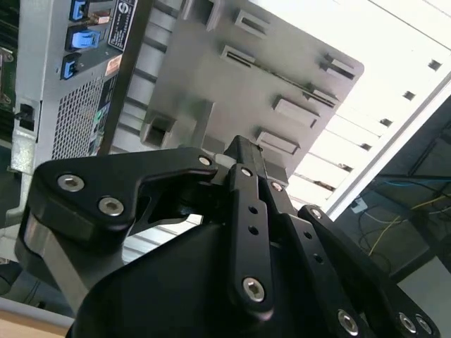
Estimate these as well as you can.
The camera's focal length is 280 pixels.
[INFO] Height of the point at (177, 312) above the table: 302 mm
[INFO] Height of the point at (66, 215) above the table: 284 mm
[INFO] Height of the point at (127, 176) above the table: 264 mm
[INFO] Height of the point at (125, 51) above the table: 0 mm
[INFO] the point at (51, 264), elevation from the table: 288 mm
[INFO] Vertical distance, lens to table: 336 mm
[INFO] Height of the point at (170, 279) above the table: 294 mm
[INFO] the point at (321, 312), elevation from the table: 298 mm
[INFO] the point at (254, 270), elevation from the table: 290 mm
